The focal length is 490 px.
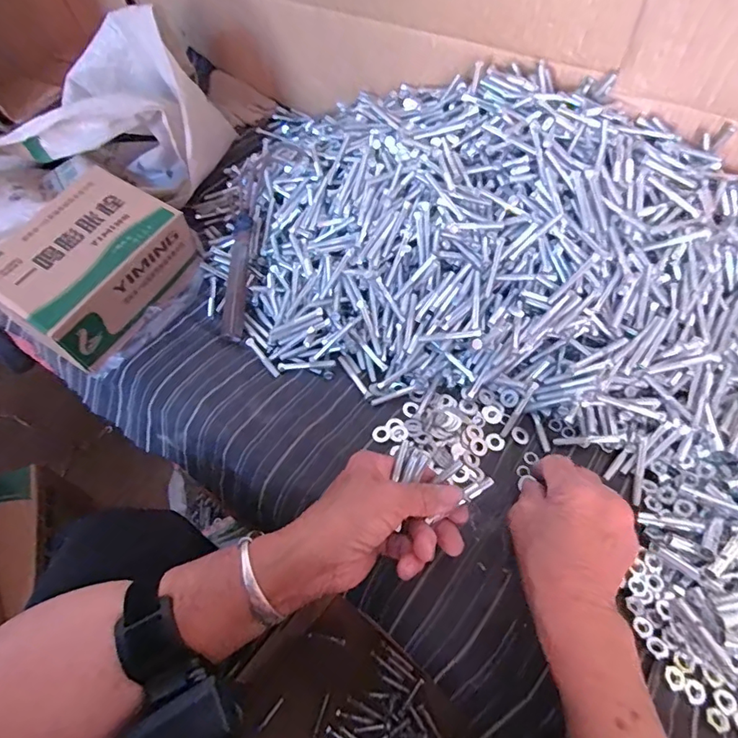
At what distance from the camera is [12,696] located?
0.834ft

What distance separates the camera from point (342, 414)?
0.450m

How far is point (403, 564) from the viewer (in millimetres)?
320

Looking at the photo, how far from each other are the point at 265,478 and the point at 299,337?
0.474 feet

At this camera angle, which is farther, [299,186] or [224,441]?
[299,186]

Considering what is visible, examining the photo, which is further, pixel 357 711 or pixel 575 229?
pixel 357 711

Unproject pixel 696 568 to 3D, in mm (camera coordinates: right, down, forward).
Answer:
(240, 147, 370)

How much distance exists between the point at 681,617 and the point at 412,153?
1.507ft

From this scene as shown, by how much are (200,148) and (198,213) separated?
77 millimetres

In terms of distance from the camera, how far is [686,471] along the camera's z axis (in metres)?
0.412

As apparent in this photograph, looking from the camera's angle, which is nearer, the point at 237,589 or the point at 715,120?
the point at 237,589

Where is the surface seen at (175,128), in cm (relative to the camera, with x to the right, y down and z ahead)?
(-23.0, -28.5, 56.6)

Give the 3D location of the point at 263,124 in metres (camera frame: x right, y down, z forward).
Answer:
(-0.158, -0.361, 0.713)

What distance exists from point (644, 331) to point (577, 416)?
93 mm

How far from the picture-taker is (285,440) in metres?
0.431

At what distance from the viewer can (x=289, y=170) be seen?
575mm

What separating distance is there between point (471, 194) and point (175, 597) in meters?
0.419

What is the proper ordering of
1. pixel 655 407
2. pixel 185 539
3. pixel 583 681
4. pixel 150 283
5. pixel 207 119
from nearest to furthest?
pixel 583 681
pixel 185 539
pixel 655 407
pixel 150 283
pixel 207 119

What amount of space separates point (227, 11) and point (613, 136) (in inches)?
24.36

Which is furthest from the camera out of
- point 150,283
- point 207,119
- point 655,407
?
point 207,119

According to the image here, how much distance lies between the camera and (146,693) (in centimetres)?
27.6

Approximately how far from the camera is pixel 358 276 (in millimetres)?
496

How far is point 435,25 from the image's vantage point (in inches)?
21.59
